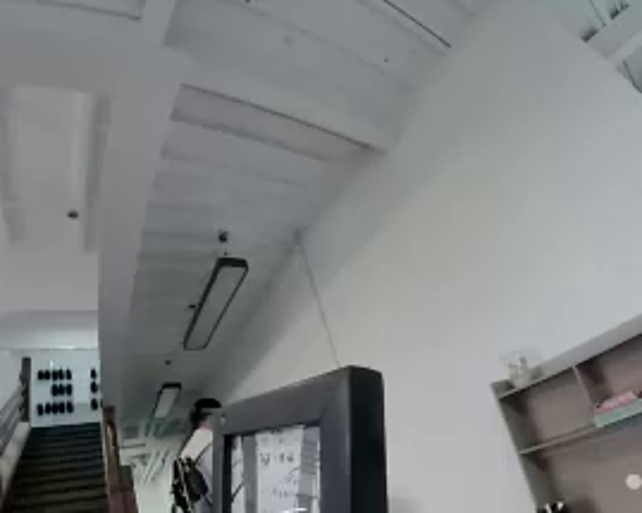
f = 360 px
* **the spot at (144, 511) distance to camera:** 4.440m.
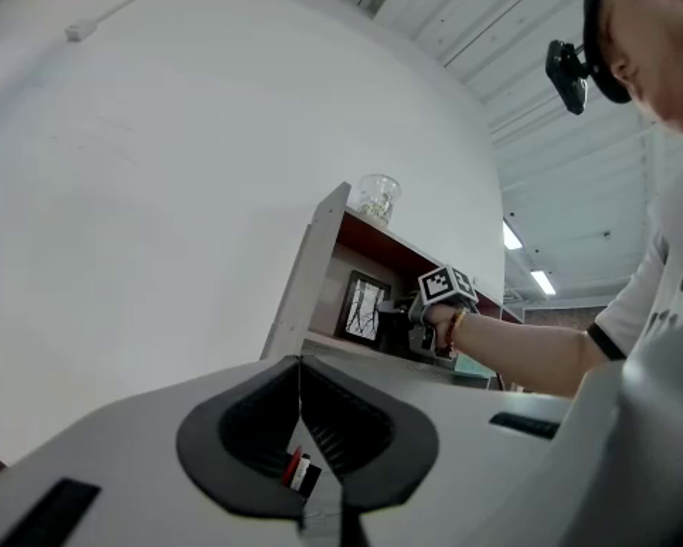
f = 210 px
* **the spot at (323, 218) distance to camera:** 0.394m.
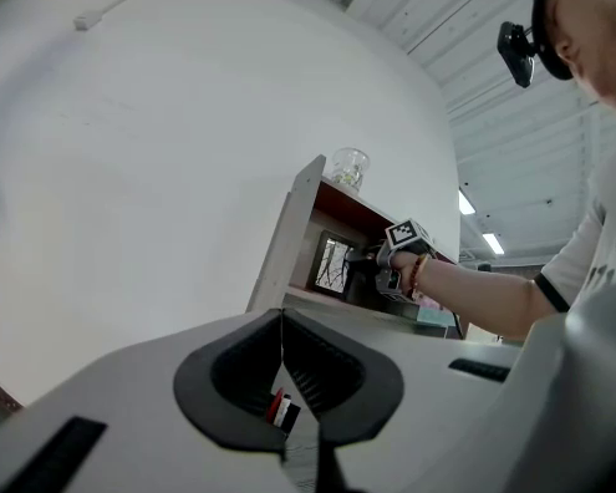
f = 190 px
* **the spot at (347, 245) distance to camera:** 0.500m.
